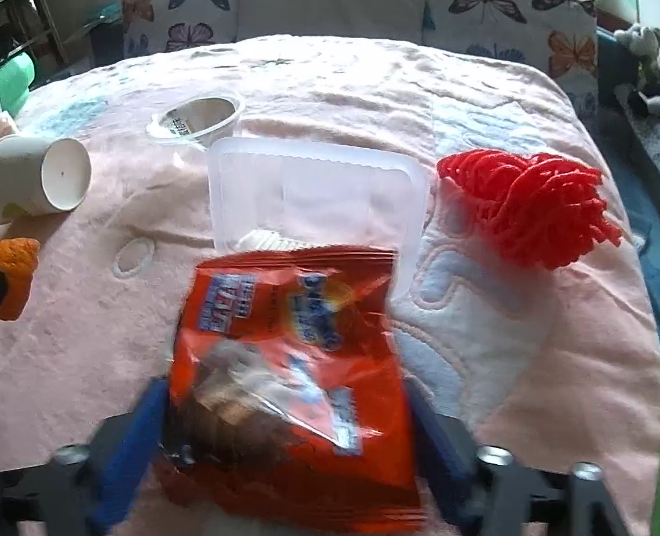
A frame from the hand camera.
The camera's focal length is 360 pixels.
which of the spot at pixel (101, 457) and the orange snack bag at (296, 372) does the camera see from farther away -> the orange snack bag at (296, 372)
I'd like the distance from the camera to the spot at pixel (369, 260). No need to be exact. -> 142mm
